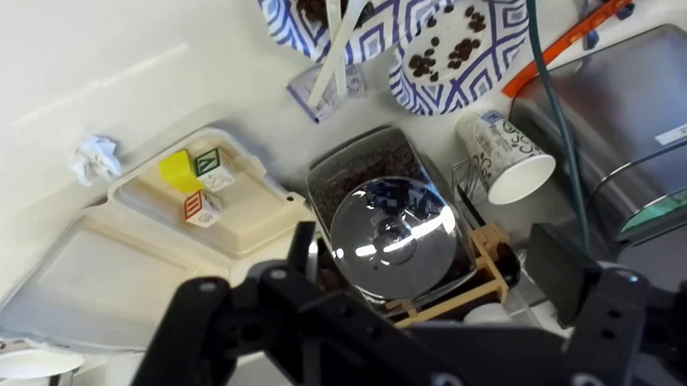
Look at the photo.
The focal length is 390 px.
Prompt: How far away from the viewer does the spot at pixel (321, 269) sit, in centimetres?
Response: 64.3

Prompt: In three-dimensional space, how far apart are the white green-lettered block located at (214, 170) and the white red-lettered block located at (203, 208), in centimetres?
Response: 6.5

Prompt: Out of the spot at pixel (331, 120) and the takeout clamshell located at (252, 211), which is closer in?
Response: spot at pixel (331, 120)

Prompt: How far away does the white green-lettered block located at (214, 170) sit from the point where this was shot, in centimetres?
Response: 41.3

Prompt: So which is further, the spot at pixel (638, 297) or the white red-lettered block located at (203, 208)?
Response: white red-lettered block located at (203, 208)

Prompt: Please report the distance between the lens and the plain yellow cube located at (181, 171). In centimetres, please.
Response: 41.6

